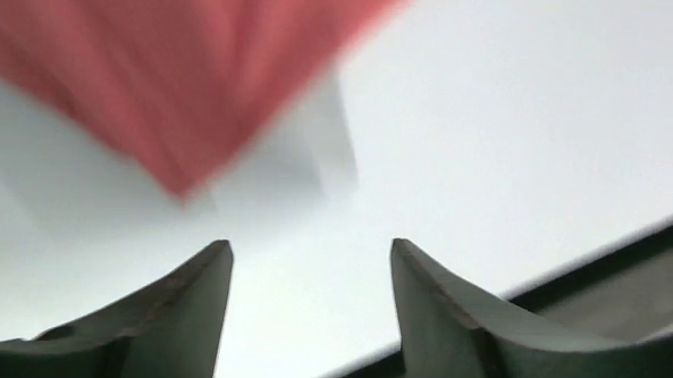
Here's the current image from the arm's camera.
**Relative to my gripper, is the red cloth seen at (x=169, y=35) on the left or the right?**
left

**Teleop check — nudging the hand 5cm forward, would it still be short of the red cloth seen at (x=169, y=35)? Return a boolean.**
false

